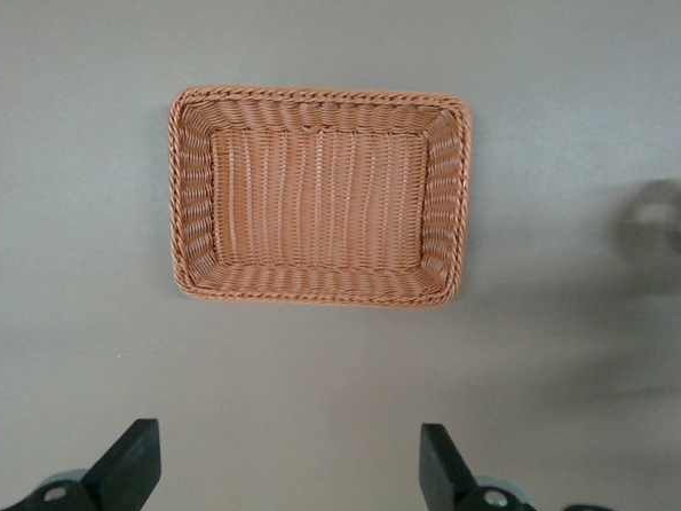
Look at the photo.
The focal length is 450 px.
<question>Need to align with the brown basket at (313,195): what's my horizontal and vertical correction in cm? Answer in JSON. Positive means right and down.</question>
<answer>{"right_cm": 0.3, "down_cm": -13.4}</answer>
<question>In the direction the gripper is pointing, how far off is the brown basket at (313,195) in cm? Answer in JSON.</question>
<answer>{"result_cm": 42.0}</answer>
